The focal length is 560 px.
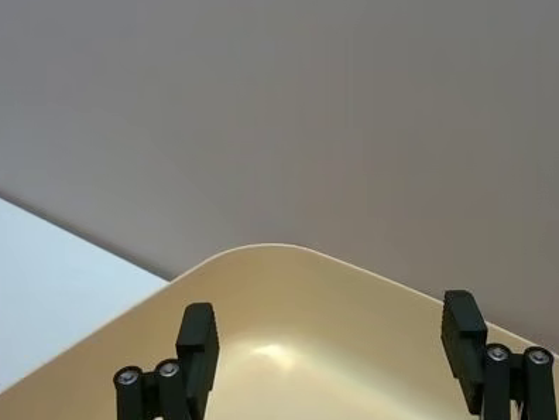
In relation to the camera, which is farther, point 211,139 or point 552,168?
point 211,139

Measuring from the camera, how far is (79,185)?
476 millimetres

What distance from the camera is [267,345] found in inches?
14.60

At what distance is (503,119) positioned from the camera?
0.22 meters

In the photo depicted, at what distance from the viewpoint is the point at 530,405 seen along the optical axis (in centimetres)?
13.6

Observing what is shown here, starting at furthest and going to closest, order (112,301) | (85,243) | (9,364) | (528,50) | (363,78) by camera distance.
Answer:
1. (85,243)
2. (112,301)
3. (9,364)
4. (363,78)
5. (528,50)

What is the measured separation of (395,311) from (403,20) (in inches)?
6.29

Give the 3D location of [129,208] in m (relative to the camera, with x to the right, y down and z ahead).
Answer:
(-0.118, -0.001, 0.446)

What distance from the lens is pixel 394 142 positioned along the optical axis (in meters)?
0.26

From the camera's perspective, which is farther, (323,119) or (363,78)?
(323,119)

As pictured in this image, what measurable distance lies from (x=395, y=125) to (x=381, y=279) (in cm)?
9.4

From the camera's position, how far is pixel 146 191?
421mm

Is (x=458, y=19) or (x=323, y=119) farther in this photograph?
(x=323, y=119)

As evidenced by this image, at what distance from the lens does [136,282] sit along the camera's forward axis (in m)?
0.45

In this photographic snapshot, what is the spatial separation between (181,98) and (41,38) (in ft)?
0.44

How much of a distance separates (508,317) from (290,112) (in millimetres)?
154

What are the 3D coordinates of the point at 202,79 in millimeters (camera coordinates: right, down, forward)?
(-44, -76, 325)

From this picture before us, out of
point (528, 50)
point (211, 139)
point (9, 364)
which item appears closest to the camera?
point (528, 50)

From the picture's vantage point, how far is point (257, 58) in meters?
0.29

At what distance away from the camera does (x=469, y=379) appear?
150 mm

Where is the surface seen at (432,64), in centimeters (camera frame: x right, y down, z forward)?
(6.5, -6.2, 23.1)

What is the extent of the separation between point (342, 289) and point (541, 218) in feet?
0.42

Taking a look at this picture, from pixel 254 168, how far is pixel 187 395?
0.20 m
